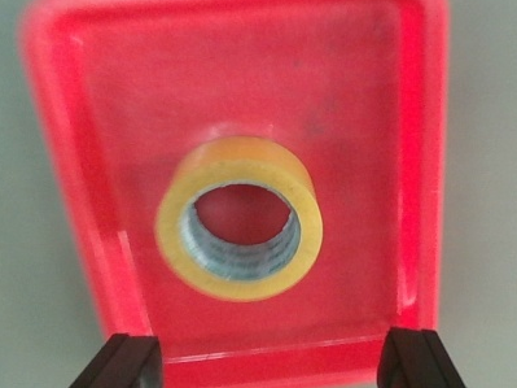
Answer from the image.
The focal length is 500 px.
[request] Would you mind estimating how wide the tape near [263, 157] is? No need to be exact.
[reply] Approx. 113 mm.
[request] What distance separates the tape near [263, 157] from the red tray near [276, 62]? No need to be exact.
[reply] Approx. 67 mm.
